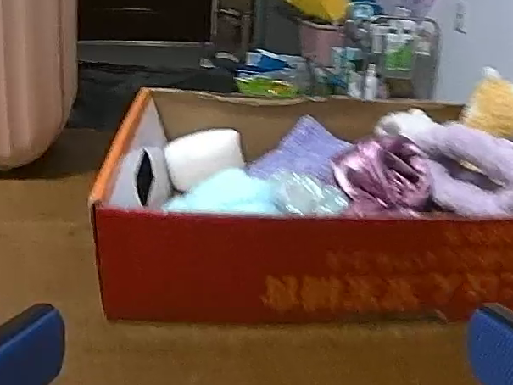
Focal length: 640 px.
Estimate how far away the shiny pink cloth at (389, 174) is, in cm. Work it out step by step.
Actual size ≈ 6.4 cm
Opposite edges: (334, 177), (430, 172)
Size in the image = √((430 − 334)² + (177 − 172)²) = 96 px
Depth = focal length × actual size ÷ size in the image = 640 × 6.4 ÷ 96 = 42.7 cm
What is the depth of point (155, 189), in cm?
44.3
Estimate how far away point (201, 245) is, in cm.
31.4
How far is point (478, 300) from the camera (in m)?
0.341
